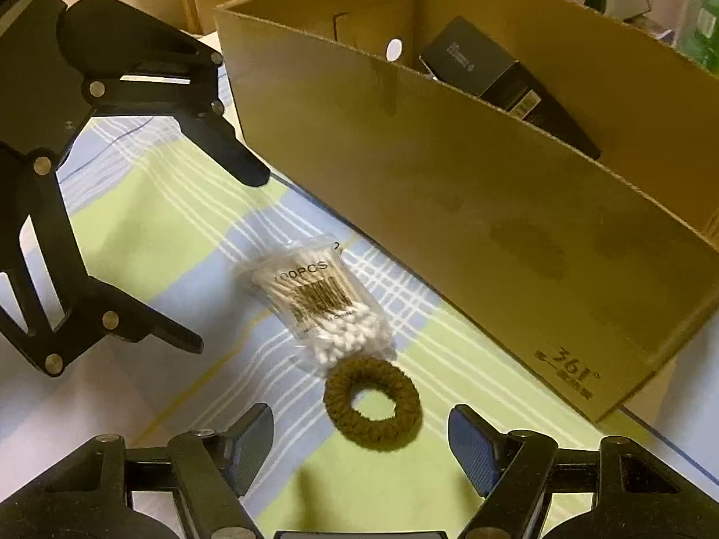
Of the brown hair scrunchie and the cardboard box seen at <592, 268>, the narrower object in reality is the brown hair scrunchie.
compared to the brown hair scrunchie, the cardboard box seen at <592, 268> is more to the right in this shot.
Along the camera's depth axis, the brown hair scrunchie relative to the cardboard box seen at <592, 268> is farther.
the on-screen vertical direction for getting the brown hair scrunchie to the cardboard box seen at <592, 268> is up
